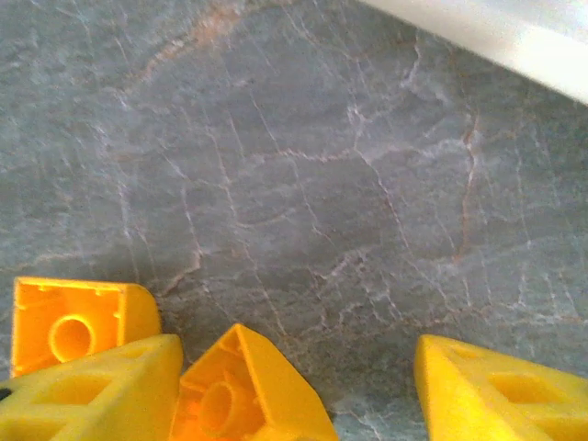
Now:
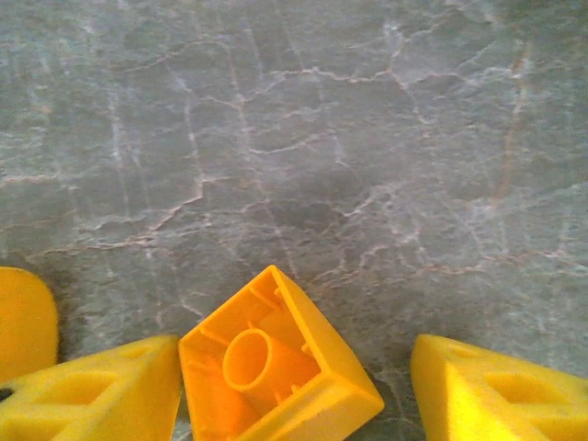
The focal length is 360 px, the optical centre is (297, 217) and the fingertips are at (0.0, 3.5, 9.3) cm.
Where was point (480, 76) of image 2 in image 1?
[436, 149]
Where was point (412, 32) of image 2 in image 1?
[373, 113]
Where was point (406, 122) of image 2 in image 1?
[372, 193]
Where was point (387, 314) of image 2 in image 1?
[366, 364]
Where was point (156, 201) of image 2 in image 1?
[161, 272]
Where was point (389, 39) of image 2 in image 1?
[352, 121]
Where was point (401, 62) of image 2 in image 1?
[365, 141]
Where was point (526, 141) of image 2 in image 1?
[482, 204]
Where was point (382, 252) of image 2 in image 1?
[358, 309]
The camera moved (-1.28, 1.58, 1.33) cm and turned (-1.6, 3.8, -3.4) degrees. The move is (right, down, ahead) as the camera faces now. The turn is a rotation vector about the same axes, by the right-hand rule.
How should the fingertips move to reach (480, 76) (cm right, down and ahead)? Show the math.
In image 1: (436, 149)
Lens distortion: small
Without the rotation = (436, 149) rotated by (1.6, -3.8, 3.4) degrees = (414, 148)
Shift in y = 148 - 76 = 72 px
Pixels from centre = 148 - 217 = -69 px
Depth = (focal length * move down - pixels from centre * move ahead) / shift = (360 * 1.58 - (-69) * 1.33) / 72 = (568.8 - (-91.77)) / 72 = 660.57 / 72 = 9.2 cm
Right of the camera = (x - centre x) * depth / focal length = (480 - 297) * 9.2 / 360 = 4.7 cm
Down from the camera = (y - centre y) * depth / focal length = (76 - 217) * 9.2 / 360 = -3.6 cm
Offset = (right, down, depth) - fingertips = (4.7, -3.6, 9.2) - (0.0, 3.5, 9.3) = (4.7, -7.1, -0.1) cm
Between the fingers? no
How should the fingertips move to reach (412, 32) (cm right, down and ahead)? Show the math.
In image 1: (373, 113)
Lens distortion: small
Without the rotation = (373, 113) rotated by (1.6, -3.8, 3.4) degrees = (355, 107)
Shift in y = 107 - 32 = 75 px
Pixels from centre = 107 - 217 = -110 px
Depth = (focal length * move down - pixels from centre * move ahead) / shift = (360 * 1.58 - (-110) * 1.33) / 75 = (568.8 - (-146.3)) / 75 = 715.1 / 75 = 9.5 cm
Right of the camera = (x - centre x) * depth / focal length = (412 - 297) * 9.5 / 360 = 3.0 cm
Down from the camera = (y - centre y) * depth / focal length = (32 - 217) * 9.5 / 360 = -4.9 cm
Offset = (right, down, depth) - fingertips = (3.0, -4.9, 9.5) - (0.0, 3.5, 9.3) = (3.0, -8.4, 0.2) cm
Between the fingers? no
